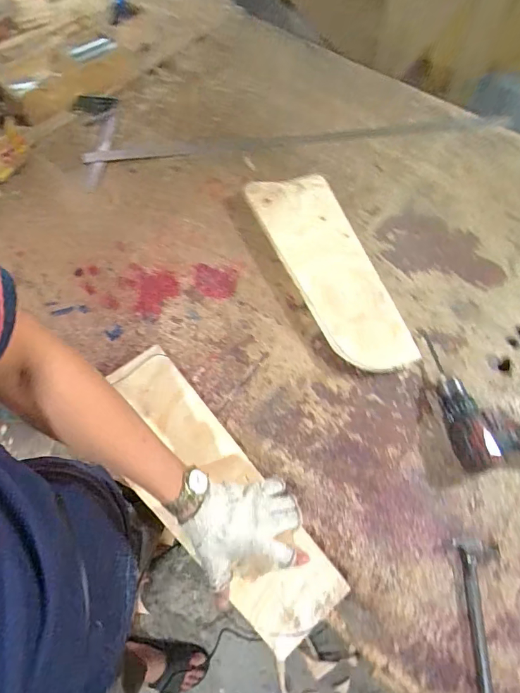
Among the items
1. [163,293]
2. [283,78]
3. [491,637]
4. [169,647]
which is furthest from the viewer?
[169,647]

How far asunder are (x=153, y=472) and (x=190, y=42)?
106.8 cm

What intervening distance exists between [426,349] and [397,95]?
0.620 metres

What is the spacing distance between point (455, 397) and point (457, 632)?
304 mm

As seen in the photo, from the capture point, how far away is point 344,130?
2.859 feet

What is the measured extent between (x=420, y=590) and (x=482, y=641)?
0.088 metres

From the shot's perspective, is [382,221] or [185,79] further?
[185,79]

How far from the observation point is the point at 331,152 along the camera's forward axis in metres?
0.846

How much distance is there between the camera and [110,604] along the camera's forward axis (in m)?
0.413

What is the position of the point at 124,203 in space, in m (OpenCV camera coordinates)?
(-0.272, -0.288, 0.809)

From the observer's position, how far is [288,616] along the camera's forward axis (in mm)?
497

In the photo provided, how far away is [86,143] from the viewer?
2.875 feet

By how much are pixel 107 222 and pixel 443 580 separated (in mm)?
815

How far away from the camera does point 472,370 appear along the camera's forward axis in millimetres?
654

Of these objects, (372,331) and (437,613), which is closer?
(437,613)

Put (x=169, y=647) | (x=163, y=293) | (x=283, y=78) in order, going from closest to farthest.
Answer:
1. (x=163, y=293)
2. (x=283, y=78)
3. (x=169, y=647)

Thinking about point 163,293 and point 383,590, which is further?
point 163,293

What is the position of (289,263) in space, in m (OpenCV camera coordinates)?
(0.052, -0.146, 0.704)

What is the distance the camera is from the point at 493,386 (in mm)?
646

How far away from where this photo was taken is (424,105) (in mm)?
877

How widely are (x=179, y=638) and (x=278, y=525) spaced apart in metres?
0.840

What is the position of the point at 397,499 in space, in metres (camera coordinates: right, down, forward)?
(0.197, 0.219, 0.575)

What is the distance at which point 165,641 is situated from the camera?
1.066m
